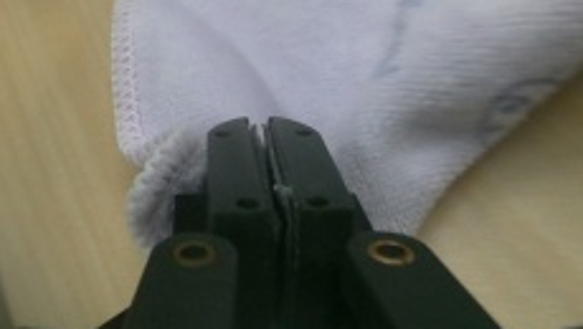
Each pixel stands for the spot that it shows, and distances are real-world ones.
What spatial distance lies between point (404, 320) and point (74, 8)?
0.501 feet

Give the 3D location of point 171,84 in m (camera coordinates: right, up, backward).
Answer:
(-0.029, 0.019, -0.130)

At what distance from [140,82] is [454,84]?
0.237 ft

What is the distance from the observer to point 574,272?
5.09 inches

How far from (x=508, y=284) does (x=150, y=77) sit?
0.095 m

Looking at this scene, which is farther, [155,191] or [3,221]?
[3,221]

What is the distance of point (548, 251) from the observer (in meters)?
0.132

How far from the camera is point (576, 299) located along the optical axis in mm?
127

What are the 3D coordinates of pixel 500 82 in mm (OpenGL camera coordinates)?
(41, 17, -116)

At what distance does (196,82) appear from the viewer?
13.0cm

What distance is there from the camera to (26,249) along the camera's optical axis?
135 mm

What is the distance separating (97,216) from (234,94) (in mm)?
48

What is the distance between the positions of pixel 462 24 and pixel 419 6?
11 millimetres

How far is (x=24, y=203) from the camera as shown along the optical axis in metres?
0.141

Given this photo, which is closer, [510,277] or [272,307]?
[272,307]

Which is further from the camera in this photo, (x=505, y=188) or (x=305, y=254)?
(x=505, y=188)

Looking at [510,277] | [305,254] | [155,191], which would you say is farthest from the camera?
[510,277]

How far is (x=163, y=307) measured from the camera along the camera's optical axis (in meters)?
0.060

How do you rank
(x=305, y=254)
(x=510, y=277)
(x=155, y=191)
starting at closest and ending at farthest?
1. (x=305, y=254)
2. (x=155, y=191)
3. (x=510, y=277)

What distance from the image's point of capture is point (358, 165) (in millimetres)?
112

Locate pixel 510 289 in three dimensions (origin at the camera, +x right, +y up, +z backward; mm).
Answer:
(47, -27, -129)

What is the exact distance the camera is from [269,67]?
0.138 m

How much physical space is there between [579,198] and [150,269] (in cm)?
10.7
